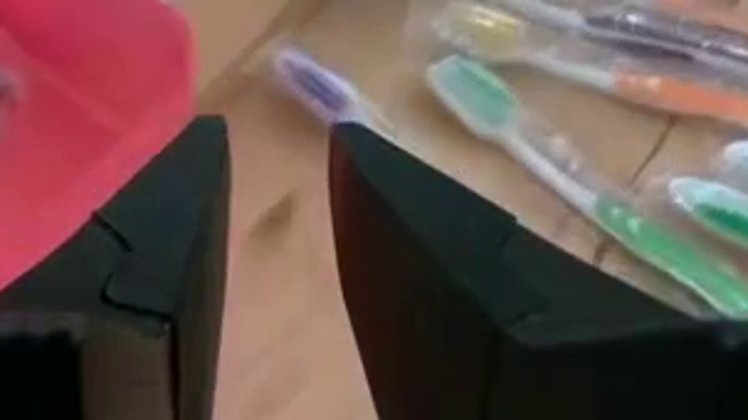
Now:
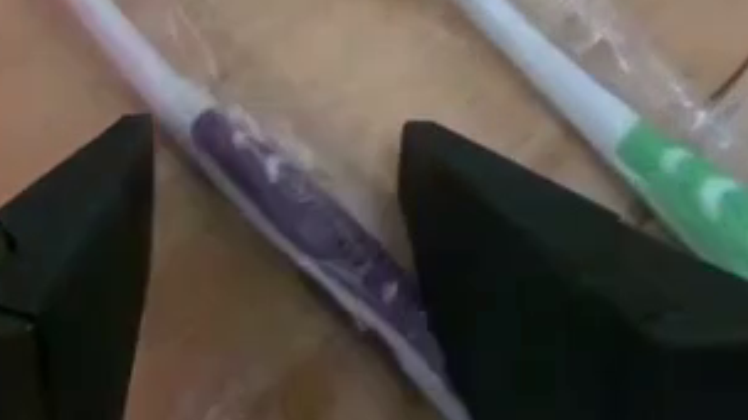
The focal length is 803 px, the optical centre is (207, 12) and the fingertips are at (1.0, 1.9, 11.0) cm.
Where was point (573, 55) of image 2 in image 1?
[567, 173]
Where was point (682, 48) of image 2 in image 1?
[611, 167]
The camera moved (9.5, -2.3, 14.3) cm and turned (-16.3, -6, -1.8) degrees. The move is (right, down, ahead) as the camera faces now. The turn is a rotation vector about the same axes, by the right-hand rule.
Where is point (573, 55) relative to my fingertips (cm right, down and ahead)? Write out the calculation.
Match in image 1: (567, 173)
Lens distortion: too large to triangulate
Depth by eye: about 11.6 cm
Right of the camera = (x - centre x) * depth / focal length = (573 - 207) * 11.6 / 803 = 5.3 cm
Down from the camera = (y - centre y) * depth / focal length = (55 - 12) * 11.6 / 803 = 0.6 cm
From the fingertips = (right, down, depth) - fingertips = (5.3, 0.6, 11.6) - (1.0, 1.9, 11.0) = (4.3, -1.3, 0.6) cm
Would closing now pinch that exact spot? maybe
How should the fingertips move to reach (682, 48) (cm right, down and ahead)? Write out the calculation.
Match in image 1: (611, 167)
Lens distortion: too large to triangulate
Depth by eye: about 11.6 cm
Right of the camera = (x - centre x) * depth / focal length = (682 - 207) * 11.6 / 803 = 6.9 cm
Down from the camera = (y - centre y) * depth / focal length = (48 - 12) * 11.6 / 803 = 0.5 cm
From the fingertips = (right, down, depth) - fingertips = (6.9, 0.5, 11.6) - (1.0, 1.9, 11.0) = (5.9, -1.4, 0.6) cm
Would closing now pinch that exact spot? no
